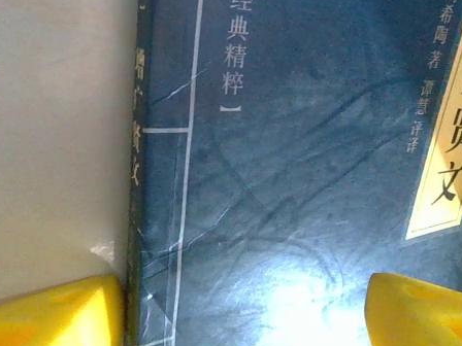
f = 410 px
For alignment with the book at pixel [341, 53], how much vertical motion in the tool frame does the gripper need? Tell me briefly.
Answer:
Estimate: 0.050 m up.
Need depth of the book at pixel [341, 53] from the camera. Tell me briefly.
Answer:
0.090 m.
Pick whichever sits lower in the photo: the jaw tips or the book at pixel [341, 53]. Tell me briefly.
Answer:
In the photo, the jaw tips appear lower than the book at pixel [341, 53].
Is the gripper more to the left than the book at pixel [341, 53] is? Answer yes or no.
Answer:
Yes.
